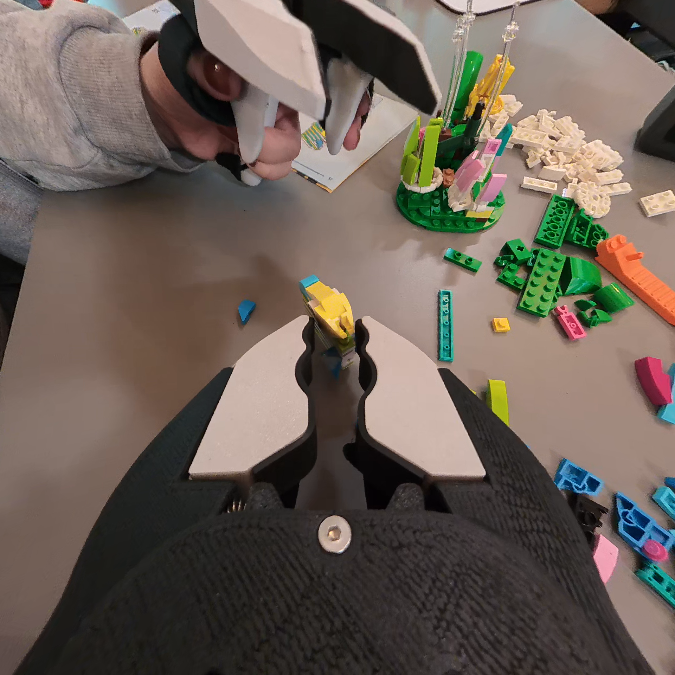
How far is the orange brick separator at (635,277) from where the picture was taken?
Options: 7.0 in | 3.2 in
7.0 in
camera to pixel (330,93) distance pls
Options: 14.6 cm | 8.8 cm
14.6 cm
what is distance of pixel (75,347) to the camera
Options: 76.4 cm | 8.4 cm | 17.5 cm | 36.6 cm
17.5 cm
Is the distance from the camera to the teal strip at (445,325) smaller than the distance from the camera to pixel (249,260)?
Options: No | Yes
Yes
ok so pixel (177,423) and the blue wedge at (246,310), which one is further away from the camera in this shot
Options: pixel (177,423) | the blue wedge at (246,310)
the blue wedge at (246,310)
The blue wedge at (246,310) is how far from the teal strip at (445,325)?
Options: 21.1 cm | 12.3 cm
12.3 cm
